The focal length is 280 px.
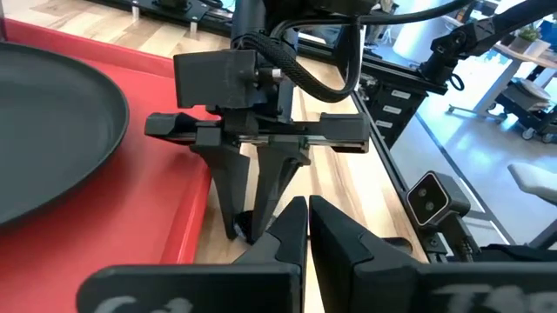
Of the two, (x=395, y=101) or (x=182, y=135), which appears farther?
(x=395, y=101)

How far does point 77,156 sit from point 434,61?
0.710 metres

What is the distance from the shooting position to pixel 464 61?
0.681 metres

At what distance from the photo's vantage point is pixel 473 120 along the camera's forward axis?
3101 mm

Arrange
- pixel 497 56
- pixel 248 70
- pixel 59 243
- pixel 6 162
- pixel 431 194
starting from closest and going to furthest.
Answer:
1. pixel 248 70
2. pixel 59 243
3. pixel 6 162
4. pixel 431 194
5. pixel 497 56

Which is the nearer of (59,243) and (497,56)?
(59,243)

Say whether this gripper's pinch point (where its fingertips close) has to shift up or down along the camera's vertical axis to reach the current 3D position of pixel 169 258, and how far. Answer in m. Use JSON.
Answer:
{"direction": "down", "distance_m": 0.046}

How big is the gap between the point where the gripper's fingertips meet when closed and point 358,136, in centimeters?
9.3

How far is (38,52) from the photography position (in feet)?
0.918

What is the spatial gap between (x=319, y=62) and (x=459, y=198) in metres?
0.439

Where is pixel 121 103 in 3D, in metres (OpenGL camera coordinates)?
(-0.152, 0.054, -0.267)

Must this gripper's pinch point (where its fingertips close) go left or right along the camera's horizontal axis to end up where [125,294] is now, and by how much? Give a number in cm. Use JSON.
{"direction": "left", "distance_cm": 3.0}

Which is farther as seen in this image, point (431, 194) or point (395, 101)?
point (395, 101)

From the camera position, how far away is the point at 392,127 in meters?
0.709

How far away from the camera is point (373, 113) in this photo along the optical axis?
683mm

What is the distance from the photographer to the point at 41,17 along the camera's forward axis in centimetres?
42.2

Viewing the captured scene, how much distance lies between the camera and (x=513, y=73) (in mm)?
2744

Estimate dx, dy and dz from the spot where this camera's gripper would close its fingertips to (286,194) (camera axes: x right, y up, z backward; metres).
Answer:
(-0.005, -0.016, -0.172)

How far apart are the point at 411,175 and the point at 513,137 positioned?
1953 millimetres

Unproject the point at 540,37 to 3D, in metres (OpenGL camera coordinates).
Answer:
(2.289, 1.078, -2.474)

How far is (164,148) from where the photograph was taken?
28.0 centimetres

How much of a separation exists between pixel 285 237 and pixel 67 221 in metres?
0.202

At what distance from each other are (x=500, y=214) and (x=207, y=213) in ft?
7.401

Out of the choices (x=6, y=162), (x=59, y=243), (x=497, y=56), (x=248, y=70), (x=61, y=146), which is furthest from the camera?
(x=497, y=56)

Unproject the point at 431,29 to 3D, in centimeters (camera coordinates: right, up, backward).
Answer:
(177.3, 154.4, -330.2)

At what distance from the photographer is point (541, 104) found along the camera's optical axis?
2.827 metres

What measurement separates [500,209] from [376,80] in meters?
1.872
